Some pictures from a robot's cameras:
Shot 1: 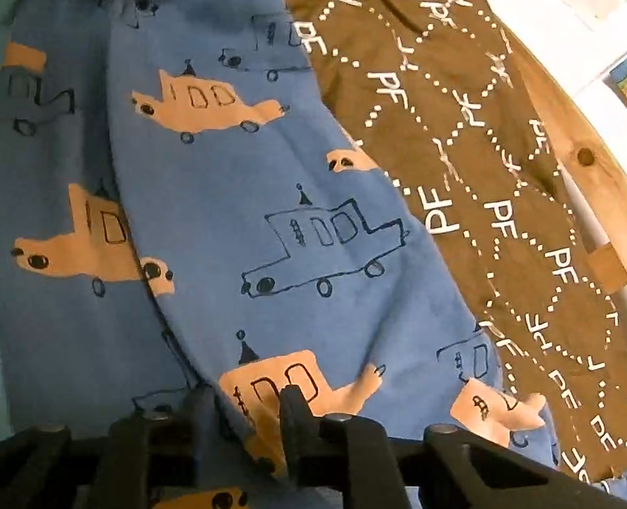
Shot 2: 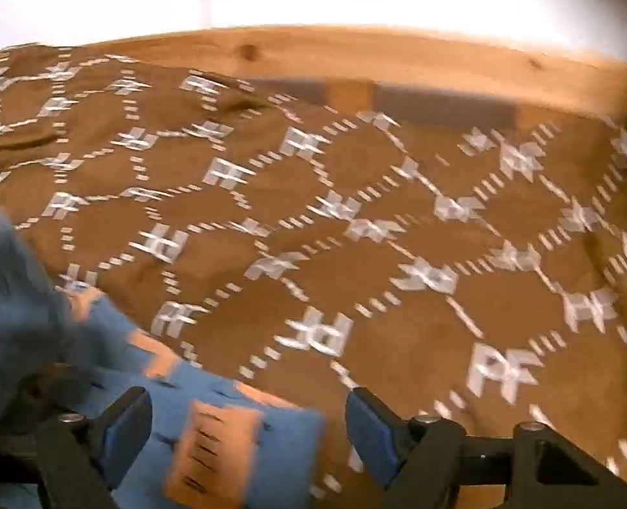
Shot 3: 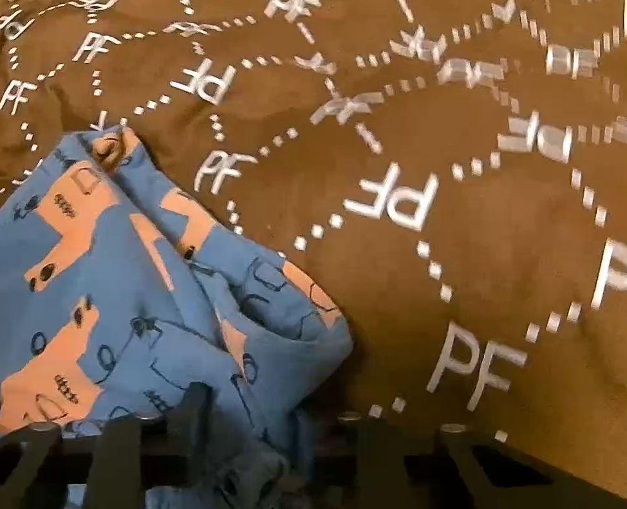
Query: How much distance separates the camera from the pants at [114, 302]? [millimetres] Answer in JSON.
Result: {"result_mm": 172}
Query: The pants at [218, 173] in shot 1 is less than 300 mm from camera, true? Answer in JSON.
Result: {"result": true}
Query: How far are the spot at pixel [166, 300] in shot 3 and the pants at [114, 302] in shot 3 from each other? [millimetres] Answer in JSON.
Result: {"result_mm": 22}
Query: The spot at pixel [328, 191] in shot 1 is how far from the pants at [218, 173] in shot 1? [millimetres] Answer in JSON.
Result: {"result_mm": 60}
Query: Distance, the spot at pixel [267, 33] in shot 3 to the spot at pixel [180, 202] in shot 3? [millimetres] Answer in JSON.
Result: {"result_mm": 157}
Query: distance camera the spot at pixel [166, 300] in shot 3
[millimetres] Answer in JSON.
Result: {"result_mm": 171}
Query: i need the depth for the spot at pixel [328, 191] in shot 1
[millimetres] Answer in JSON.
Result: {"result_mm": 250}
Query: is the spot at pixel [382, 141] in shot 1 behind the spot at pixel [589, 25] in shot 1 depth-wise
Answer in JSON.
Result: {"result": false}
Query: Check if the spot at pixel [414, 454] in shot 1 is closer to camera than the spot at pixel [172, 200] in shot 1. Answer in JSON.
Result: {"result": true}
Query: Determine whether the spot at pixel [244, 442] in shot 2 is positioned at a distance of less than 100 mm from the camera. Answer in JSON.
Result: {"result": false}
